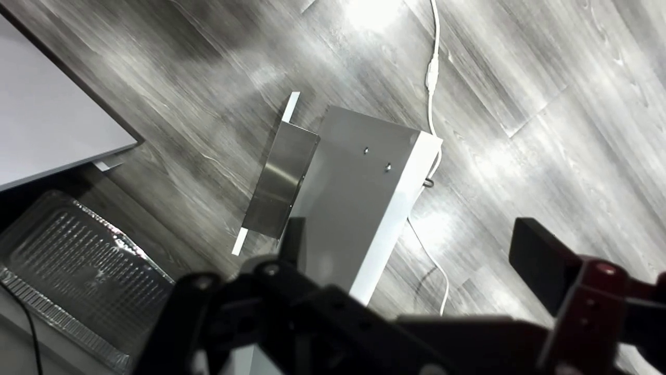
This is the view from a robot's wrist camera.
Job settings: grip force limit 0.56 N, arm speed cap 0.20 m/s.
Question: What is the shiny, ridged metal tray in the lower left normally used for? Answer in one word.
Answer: Cooking

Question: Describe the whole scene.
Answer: A grey box-like object with a white edge stands near the middle, with a smaller metal plate beside it and a white cable running past. A shiny ridged tray and a pale flat panel are on the left. Dark gripper parts with some red on them show along the bottom and right.

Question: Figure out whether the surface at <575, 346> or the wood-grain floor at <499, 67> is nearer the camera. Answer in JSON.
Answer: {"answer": "surface at <575, 346>"}

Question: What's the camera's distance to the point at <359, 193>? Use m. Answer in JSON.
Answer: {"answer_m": 0.38}

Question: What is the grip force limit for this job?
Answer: It is 0.56 N.

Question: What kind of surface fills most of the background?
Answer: The background is mostly a grey floor with a wood-plank look.

